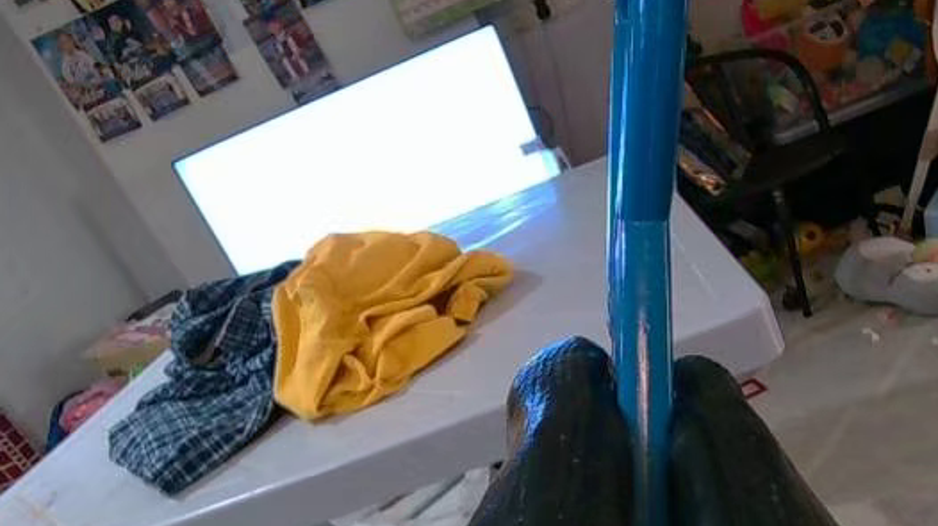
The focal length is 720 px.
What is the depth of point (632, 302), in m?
0.09
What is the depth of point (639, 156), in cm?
8.8
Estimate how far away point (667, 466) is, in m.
0.08
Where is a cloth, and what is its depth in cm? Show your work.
Location: (375, 304)
Opposite edges: (275, 326), (470, 322)
Size in the image = √((470 - 275)² + (326 - 322)²) = 195 px
Actual size ≈ 16.5 cm
Distance from the camera = focal length · actual size / size in the image = 720 · 16.5 / 195 = 60.9 cm
